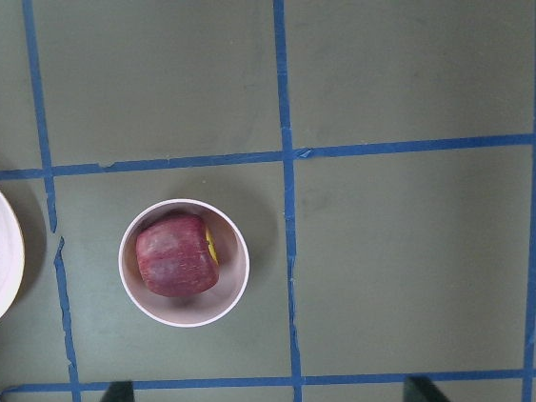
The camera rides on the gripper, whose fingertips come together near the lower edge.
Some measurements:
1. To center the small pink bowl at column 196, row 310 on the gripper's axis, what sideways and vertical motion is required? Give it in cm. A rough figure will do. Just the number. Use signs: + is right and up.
-5, -5
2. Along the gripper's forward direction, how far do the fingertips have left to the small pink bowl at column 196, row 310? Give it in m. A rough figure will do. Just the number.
0.27
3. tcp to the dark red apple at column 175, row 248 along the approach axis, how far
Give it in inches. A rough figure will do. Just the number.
9
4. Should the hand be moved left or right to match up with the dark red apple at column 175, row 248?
left
